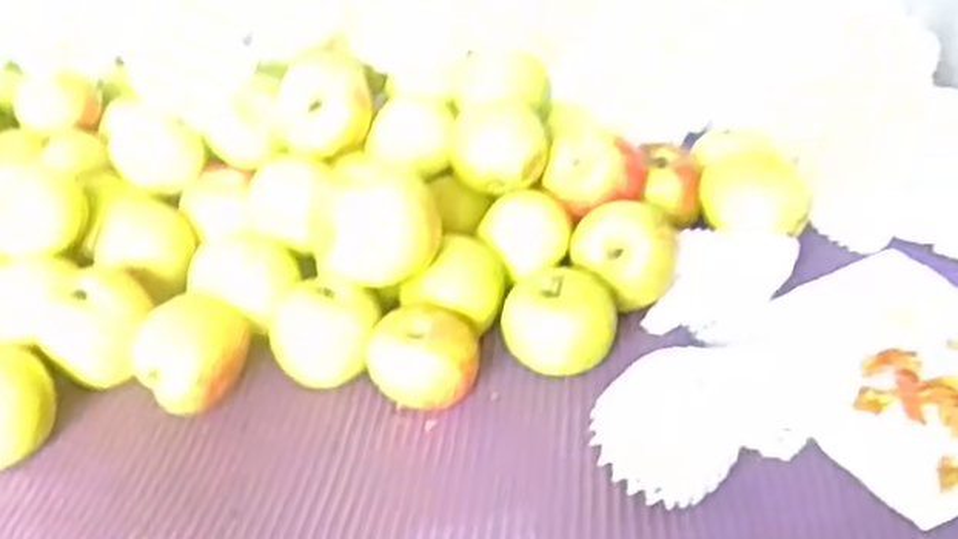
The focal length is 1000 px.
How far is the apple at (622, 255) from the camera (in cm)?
60.7
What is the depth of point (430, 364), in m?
0.536
